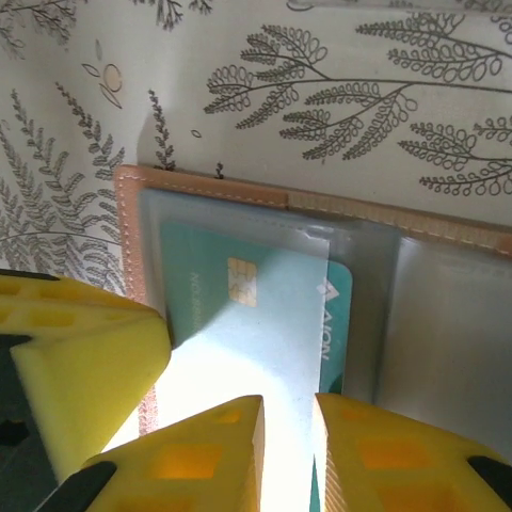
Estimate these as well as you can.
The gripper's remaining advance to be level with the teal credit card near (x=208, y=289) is 0.023 m.
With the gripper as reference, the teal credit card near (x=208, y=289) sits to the left.
